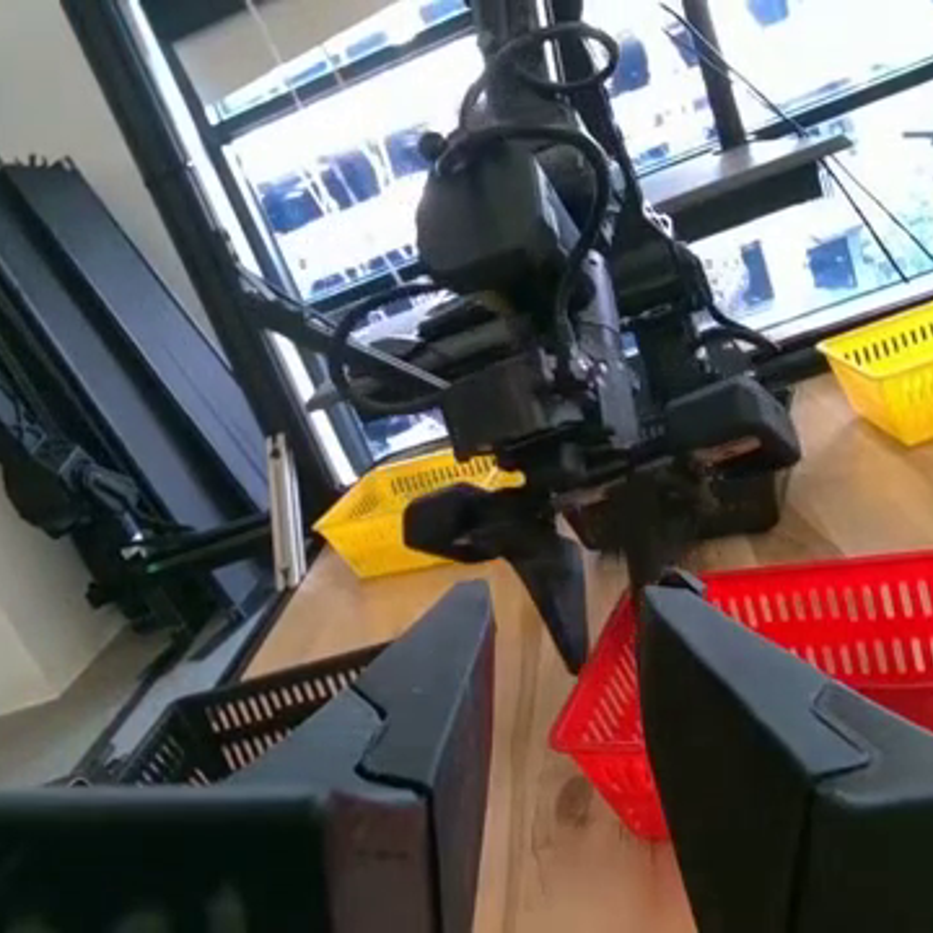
**distance camera the red basket located at (892, 620)
A. 33 inches
B. 13 inches
C. 8 inches
D. 21 inches**
B

**I need the approach-axis distance from the fingertips to the black basket located at (218, 729).
A. 25 inches
B. 119 inches
C. 54 inches
D. 11 inches**
D

**alignment move for the red basket located at (892, 620)?
A. 6 inches to the left, then 5 inches up
B. 6 inches to the left, then 5 inches down
C. 6 inches to the right, then 5 inches up
D. 6 inches to the right, then 5 inches down**
D

**Up or down in the image to point at the black basket located at (218, 729)?
A. down
B. up**
A

**how much left or right till im lined up with the black basket located at (218, 729)
A. 6 inches to the right
B. 6 inches to the left**
B

